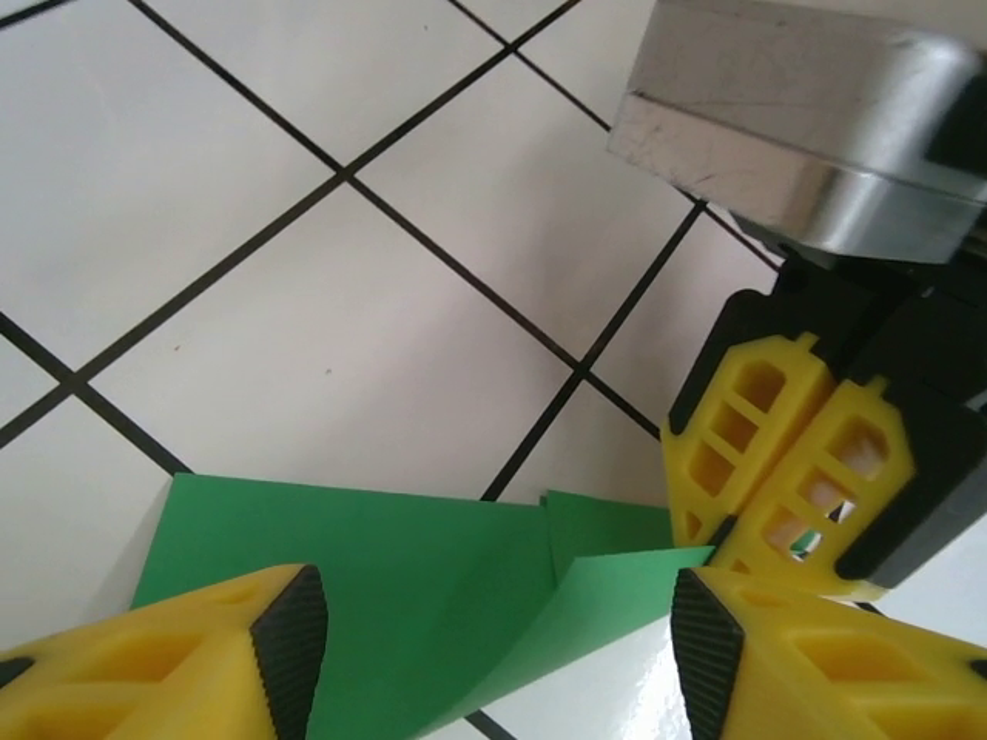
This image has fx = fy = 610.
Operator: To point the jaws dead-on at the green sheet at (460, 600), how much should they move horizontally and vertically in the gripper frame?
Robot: Shift 1.0 cm to the left and 5.1 cm down.
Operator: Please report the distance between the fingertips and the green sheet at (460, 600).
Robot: Close to 7.0 cm.
